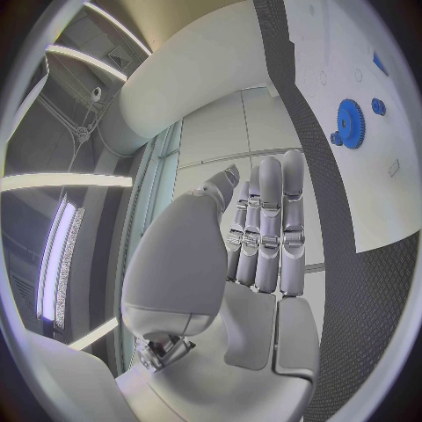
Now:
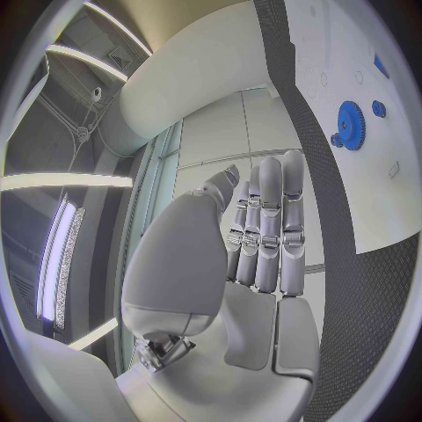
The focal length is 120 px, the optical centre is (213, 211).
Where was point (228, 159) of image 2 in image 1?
[228, 158]
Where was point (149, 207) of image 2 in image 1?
[149, 206]
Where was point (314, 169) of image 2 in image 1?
[314, 168]
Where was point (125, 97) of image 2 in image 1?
[124, 96]
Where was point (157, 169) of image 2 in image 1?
[157, 168]
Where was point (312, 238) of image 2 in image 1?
[312, 238]
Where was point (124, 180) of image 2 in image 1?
[124, 180]
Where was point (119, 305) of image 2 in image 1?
[119, 305]
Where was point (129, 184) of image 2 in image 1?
[129, 183]
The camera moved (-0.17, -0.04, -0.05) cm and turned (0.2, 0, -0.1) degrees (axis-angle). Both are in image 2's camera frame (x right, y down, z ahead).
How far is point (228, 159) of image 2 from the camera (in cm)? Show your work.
Match in image 1: (228, 158)
Lens distortion: too large to triangulate
Depth by eye ≈ 111.6 cm
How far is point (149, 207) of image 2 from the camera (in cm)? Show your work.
Match in image 1: (149, 206)
Lens distortion: too large to triangulate
Depth by eye ≈ 174.6 cm
